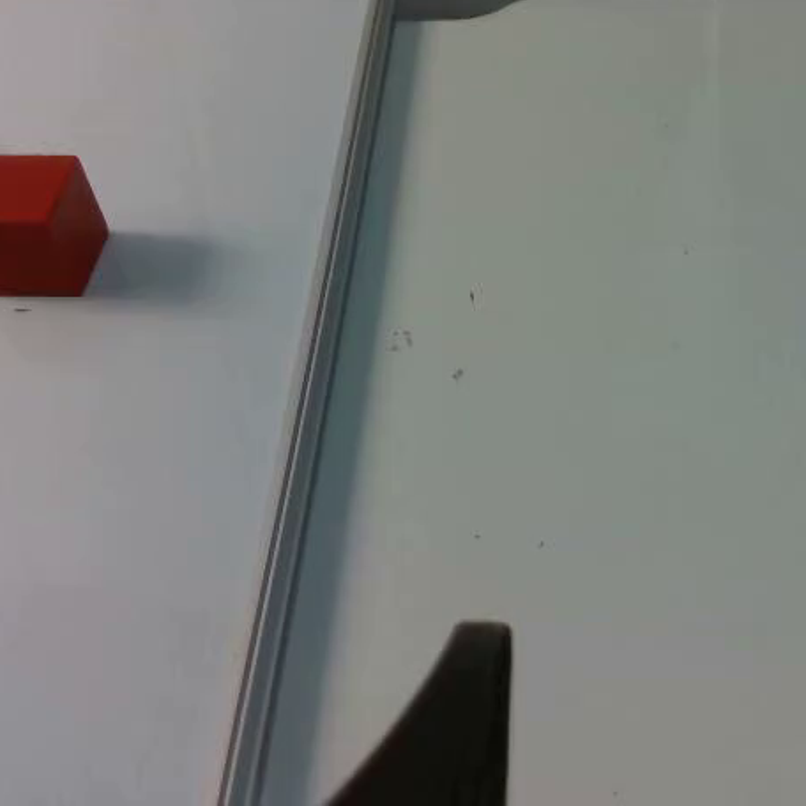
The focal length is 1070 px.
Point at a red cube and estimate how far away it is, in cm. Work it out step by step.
Position in the image: (43, 223)
Edge pixels: (49, 156), (49, 296)
Apparent size = 296 - 156 = 140 px
Actual size ≈ 6.7 cm
Distance from the camera = focal length · actual size / apparent size = 1070 · 6.7 / 140 = 51.2 cm
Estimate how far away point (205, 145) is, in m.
0.62
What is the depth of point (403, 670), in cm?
41.8
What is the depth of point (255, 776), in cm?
38.8
